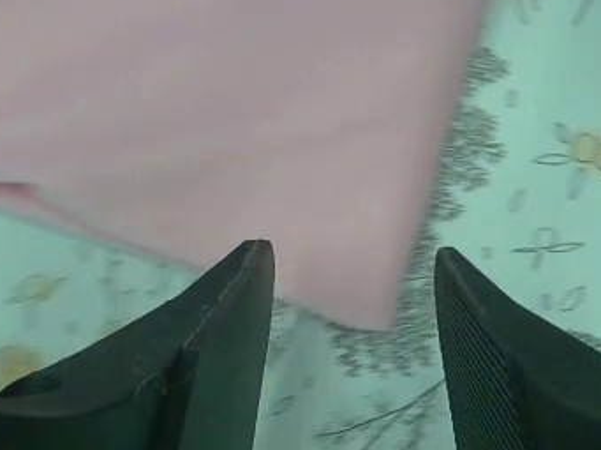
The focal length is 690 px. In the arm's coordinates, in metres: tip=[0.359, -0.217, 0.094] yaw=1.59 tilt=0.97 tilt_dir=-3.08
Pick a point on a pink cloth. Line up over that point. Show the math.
Pink cloth: pixel (178, 15)
Spot straight below the gripper: (363, 253)
Offset right in the picture ≈ -0.062 m
Offset up in the picture ≈ 0.079 m
Picture right, in the arm's axes = (cos(yaw), sin(yaw)) = (cos(1.59), sin(1.59)) = (-0.019, 1.000)
Picture up, in the arm's axes = (-sin(yaw), cos(yaw)) = (-1.000, -0.019)
Move = offset right * picture right + offset up * picture up = -0.062 * (-0.019, 1.000) + 0.079 * (-1.000, -0.019) = (-0.078, -0.064) m
Goal = tip + move = (0.359, -0.217) + (-0.078, -0.064) = (0.281, -0.281) m
Distance to move = sqrt((-0.078)^2 + (-0.064)^2) = 0.101 m
Already lined up (within 0.02 m)? 0.101 >= 0.02, so no
